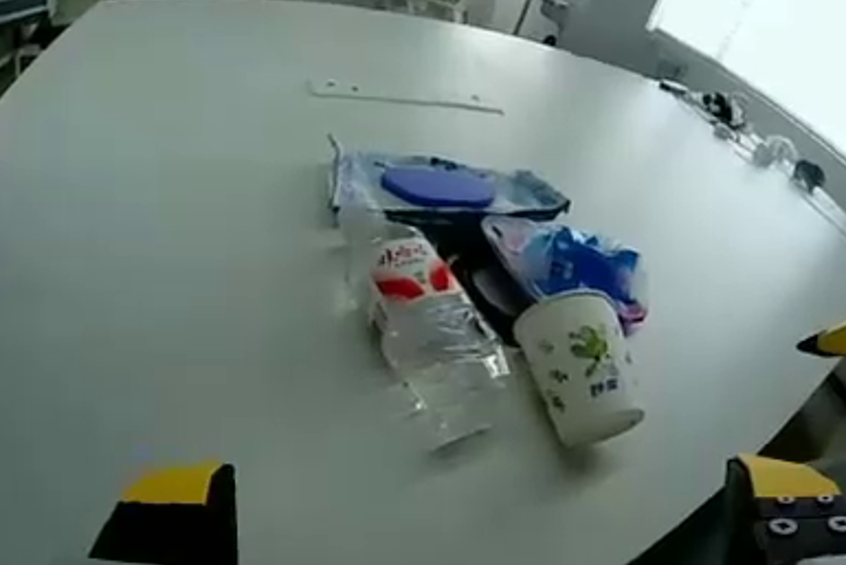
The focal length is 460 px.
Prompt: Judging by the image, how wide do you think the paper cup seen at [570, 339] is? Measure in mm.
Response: about 60 mm

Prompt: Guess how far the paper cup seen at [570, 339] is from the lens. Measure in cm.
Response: about 27.0 cm

